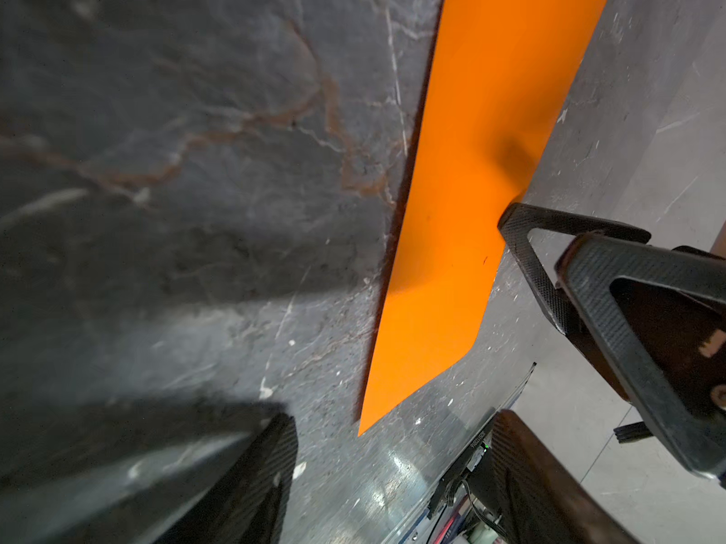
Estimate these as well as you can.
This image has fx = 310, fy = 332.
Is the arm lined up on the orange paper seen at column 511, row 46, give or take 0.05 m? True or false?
false
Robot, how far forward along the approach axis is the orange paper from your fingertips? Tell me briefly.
0.055 m in the pointing direction.
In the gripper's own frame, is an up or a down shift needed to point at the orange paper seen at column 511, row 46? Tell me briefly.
You'd move up.
